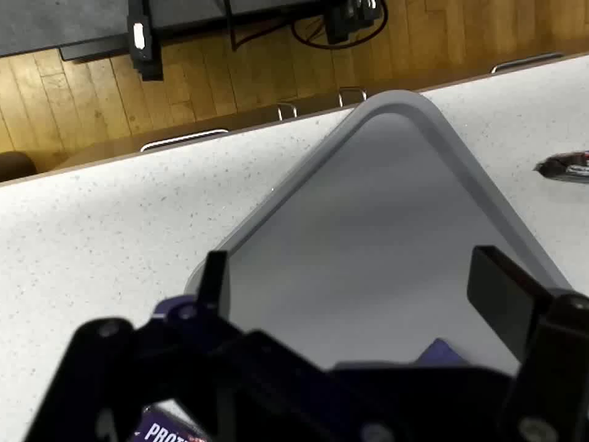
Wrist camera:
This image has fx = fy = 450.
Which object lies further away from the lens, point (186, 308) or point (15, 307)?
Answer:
point (15, 307)
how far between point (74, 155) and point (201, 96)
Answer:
0.380 m
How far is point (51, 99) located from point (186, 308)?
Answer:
1.225 m
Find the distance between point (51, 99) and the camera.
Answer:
1.124 m
